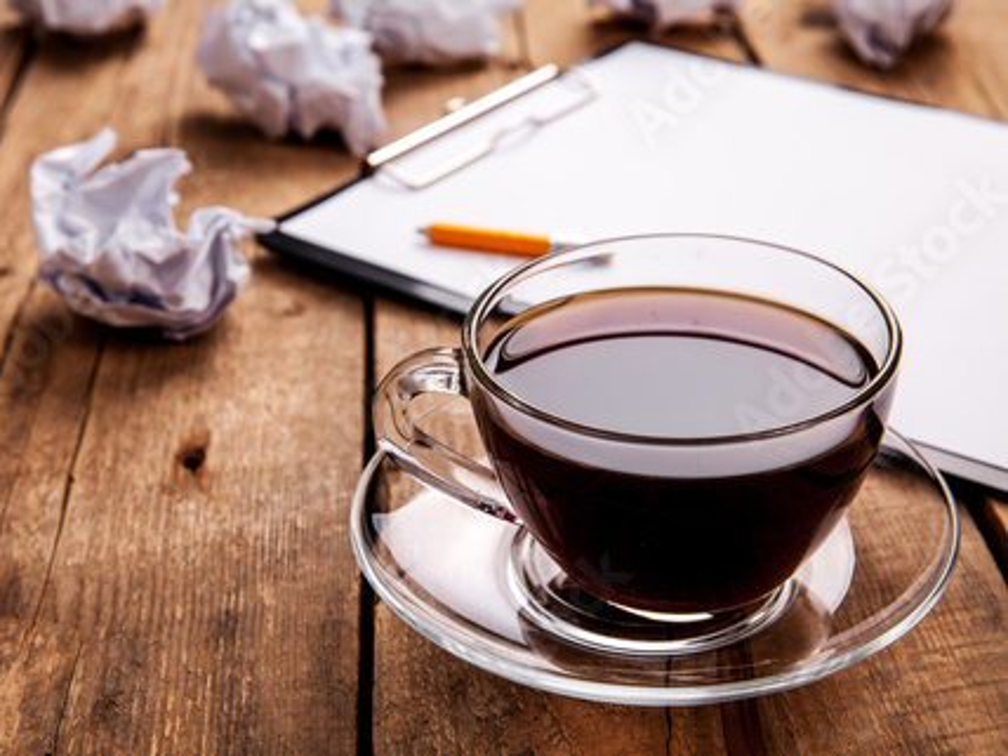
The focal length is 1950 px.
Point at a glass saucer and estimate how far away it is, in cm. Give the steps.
Location: (554, 658)
Endpoints: (380, 592), (940, 592)
Size in the image = 940 - 380 = 560 px
Real size ~ 13.5 cm
Distance from the camera = focal length * real size / size in the image = 1950 * 13.5 / 560 = 47.0 cm
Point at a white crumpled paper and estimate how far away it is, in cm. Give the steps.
Location: (133, 239)
Endpoints: (31, 175), (231, 300)
Size in the image = sqrt((231 - 31)**2 + (300 - 175)**2) = 236 px
Real size ~ 7.5 cm
Distance from the camera = focal length * real size / size in the image = 1950 * 7.5 / 236 = 62.0 cm
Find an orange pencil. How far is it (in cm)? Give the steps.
Location: (495, 241)
Endpoints: (420, 231), (580, 243)
Size in the image = sqrt((580 - 420)**2 + (243 - 231)**2) = 160 px
Real size ~ 5.2 cm
Distance from the camera = focal length * real size / size in the image = 1950 * 5.2 / 160 = 63.4 cm
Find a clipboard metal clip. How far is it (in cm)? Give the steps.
Location: (476, 111)
Endpoints: (368, 170), (592, 76)
Size in the image = sqrt((592 - 368)**2 + (170 - 76)**2) = 243 px
Real size ~ 9.3 cm
Distance from the camera = focal length * real size / size in the image = 1950 * 9.3 / 243 = 74.6 cm
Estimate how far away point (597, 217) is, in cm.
65.5
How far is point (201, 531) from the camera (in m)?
0.531
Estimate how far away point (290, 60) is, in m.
0.733
